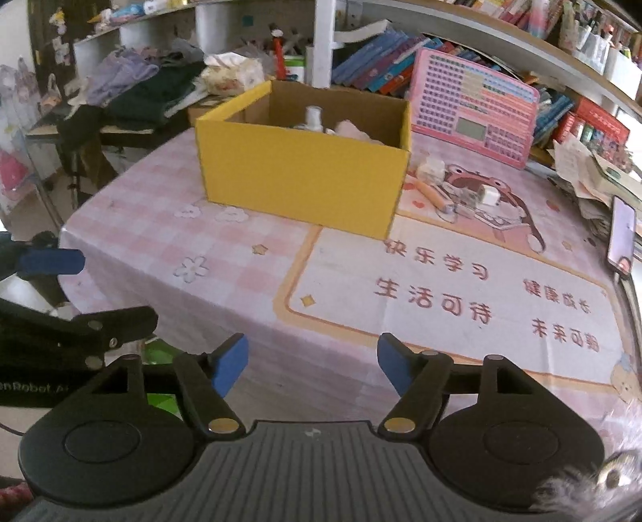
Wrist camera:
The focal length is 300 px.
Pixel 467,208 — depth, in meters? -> Looks like 0.412 m.
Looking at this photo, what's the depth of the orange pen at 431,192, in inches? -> Close to 16.0 in.
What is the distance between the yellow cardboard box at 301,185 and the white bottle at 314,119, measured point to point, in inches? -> Best guess: 3.4 in.
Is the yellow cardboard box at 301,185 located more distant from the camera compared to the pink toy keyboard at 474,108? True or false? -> false
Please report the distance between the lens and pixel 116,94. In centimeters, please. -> Depth: 56.2 cm.
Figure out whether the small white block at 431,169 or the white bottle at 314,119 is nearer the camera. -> Going with the white bottle.
